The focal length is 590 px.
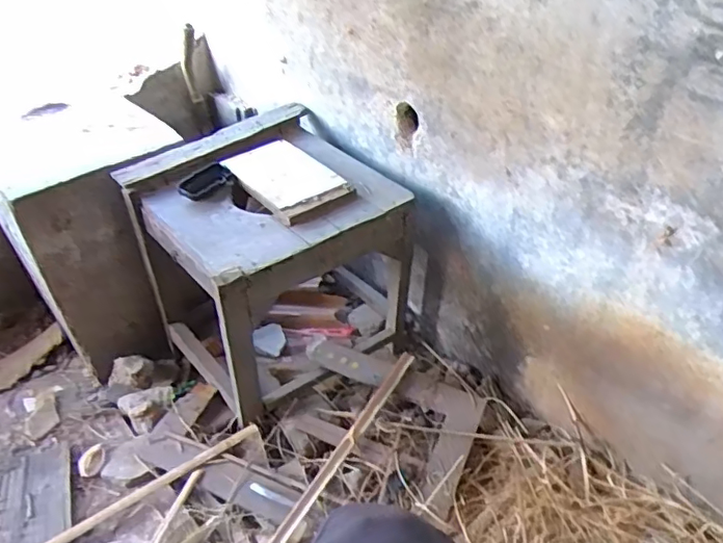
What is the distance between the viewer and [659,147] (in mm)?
782

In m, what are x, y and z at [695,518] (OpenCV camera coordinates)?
(0.554, 0.410, 0.984)

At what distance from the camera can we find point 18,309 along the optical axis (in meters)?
1.408

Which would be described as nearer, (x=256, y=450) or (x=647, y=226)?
(x=647, y=226)

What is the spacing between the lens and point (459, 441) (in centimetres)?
114.2

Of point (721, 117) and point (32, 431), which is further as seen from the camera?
point (32, 431)

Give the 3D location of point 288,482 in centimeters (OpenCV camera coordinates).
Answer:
(-13.4, 38.6, 108.9)

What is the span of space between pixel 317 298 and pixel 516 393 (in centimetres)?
54.5

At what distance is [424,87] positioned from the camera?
1048 mm

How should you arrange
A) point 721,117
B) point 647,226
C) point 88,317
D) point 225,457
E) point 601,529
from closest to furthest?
point 721,117
point 647,226
point 601,529
point 225,457
point 88,317

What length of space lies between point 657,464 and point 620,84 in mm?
659

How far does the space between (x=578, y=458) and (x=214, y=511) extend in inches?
26.29

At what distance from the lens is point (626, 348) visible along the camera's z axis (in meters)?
0.988

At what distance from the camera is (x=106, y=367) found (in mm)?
1374

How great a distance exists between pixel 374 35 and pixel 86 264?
0.723 m

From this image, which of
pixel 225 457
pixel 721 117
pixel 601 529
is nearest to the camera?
pixel 721 117

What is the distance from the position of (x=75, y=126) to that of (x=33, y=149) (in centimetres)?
11.7

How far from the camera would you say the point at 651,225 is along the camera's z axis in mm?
838

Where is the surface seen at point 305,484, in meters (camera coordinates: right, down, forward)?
(-0.102, 0.389, 1.086)

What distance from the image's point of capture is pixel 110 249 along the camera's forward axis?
118.9 cm

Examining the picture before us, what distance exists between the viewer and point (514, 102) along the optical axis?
0.944 m

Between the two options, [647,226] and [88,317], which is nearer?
[647,226]

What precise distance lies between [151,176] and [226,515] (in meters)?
0.652
